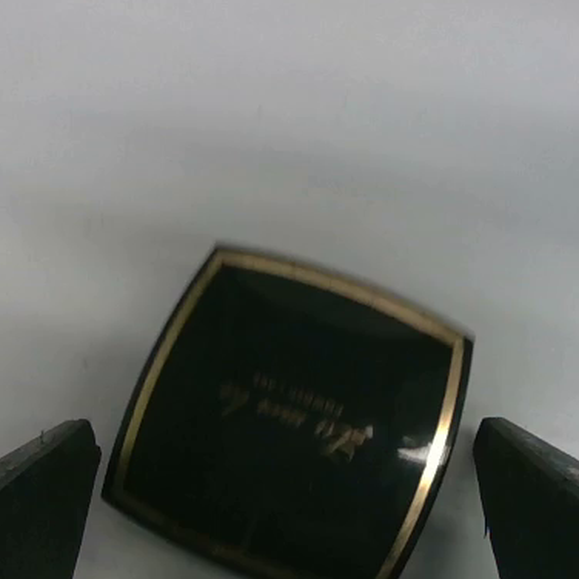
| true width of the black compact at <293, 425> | 6.6 centimetres |
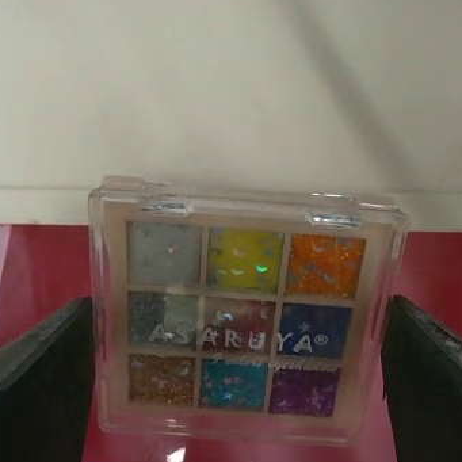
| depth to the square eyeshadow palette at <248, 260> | 13.0 centimetres |
